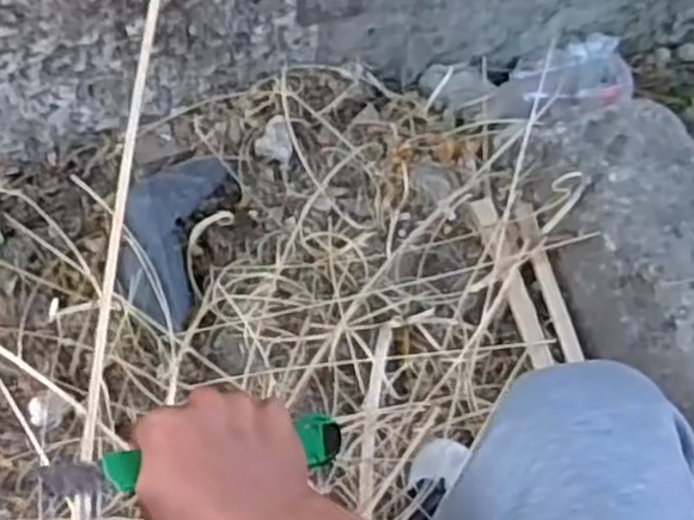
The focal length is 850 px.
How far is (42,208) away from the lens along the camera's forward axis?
3.014ft

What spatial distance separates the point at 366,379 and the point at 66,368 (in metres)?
0.318

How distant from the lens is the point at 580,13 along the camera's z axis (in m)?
1.172

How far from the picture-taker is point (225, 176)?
938 mm

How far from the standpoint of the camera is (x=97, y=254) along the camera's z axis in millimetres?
929

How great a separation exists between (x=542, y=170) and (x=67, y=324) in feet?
1.786

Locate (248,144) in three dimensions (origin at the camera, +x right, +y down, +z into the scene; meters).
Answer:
(-0.111, -0.125, 0.961)

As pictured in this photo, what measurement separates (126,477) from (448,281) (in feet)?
1.859

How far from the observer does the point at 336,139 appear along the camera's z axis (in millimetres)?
1009

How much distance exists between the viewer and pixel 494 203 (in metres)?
0.956

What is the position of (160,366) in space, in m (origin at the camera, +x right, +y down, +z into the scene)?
(-0.197, 0.115, 0.889)

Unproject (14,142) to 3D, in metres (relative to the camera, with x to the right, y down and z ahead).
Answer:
(-0.352, -0.121, 0.913)

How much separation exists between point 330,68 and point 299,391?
397mm

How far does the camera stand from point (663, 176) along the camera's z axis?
3.100 ft

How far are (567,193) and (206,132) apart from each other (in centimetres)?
40.1

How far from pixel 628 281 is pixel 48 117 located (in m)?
0.636

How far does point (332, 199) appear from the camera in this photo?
966 millimetres

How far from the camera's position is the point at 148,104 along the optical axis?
959mm
